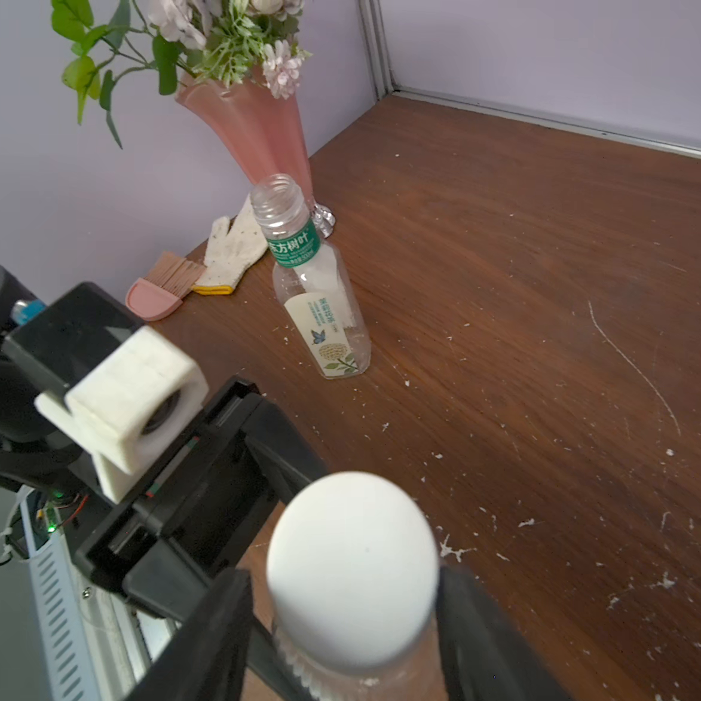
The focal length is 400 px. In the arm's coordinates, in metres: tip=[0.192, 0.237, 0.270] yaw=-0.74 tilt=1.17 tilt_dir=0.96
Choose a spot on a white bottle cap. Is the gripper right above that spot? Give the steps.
White bottle cap: at (352, 556)
Where the gripper would land: (328, 590)
Offset right in the image ≈ 0.009 m
Offset up in the image ≈ 0.003 m
Image right, in the arm's axes = (cos(yaw), sin(yaw)) = (cos(-0.74), sin(-0.74)) = (0.738, -0.674)
Image up, in the arm's axes = (-sin(yaw), cos(yaw)) = (0.674, 0.738)
Move = offset right × image right + offset up × image up = 0.009 × (0.738, -0.674) + 0.003 × (0.674, 0.738) = (0.009, -0.004) m
New position = tip + move = (0.192, 0.237) + (0.009, -0.004) = (0.201, 0.233) m
Distance to move = √(0.009² + (-0.004)²) = 0.010 m
Lined up (within 0.02 m)? 0.010 < 0.02, so yes
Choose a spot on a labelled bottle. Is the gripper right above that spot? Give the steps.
Labelled bottle: at (312, 282)
Where the gripper would land: (328, 590)
Offset right in the image ≈ -0.048 m
Offset up in the image ≈ 0.246 m
Image right, in the arm's axes = (cos(yaw), sin(yaw)) = (cos(-0.74), sin(-0.74)) = (0.738, -0.674)
Image up, in the arm's axes = (-sin(yaw), cos(yaw)) = (0.674, 0.738)
Move = offset right × image right + offset up × image up = -0.048 × (0.738, -0.674) + 0.246 × (0.674, 0.738) = (0.130, 0.214) m
New position = tip + move = (0.192, 0.237) + (0.130, 0.214) = (0.322, 0.451) m
Distance to move = √(0.130² + 0.214²) = 0.250 m
Lined up (within 0.02 m)? 0.250 ≥ 0.02, so no
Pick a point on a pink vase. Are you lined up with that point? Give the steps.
Pink vase: at (256, 123)
Where the gripper would land: (328, 590)
Offset right in the image ≈ -0.098 m
Offset up in the image ≈ 0.434 m
Image right, in the arm's axes = (cos(yaw), sin(yaw)) = (cos(-0.74), sin(-0.74)) = (0.738, -0.674)
Image up, in the arm's axes = (-sin(yaw), cos(yaw)) = (0.674, 0.738)
Move = offset right × image right + offset up × image up = -0.098 × (0.738, -0.674) + 0.434 × (0.674, 0.738) = (0.220, 0.386) m
New position = tip + move = (0.192, 0.237) + (0.220, 0.386) = (0.412, 0.623) m
Distance to move = √(0.220² + 0.386²) = 0.444 m
Lined up (within 0.02 m)? 0.444 ≥ 0.02, so no
